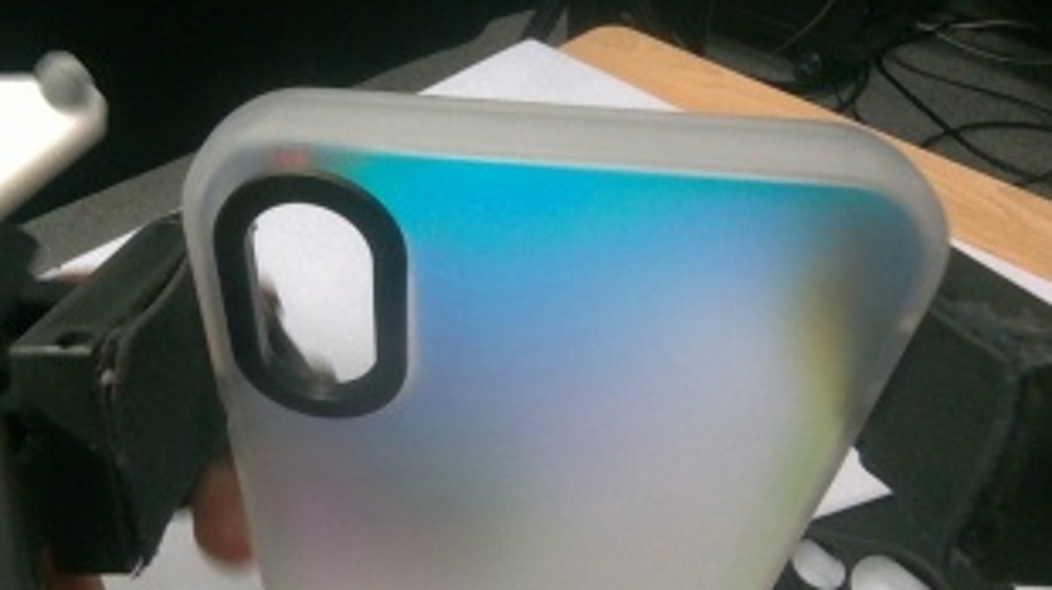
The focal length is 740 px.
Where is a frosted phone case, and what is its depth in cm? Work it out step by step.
Position in the image: (656, 272)
Endpoints: (212, 352), (900, 352)
Apparent span = 900 - 212 = 688 px
Physical span: about 6.7 cm
Depth = focal length * physical span / apparent span = 740 * 6.7 / 688 = 7.2 cm
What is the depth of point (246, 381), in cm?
7.5
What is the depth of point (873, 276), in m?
0.064
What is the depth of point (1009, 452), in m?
0.066
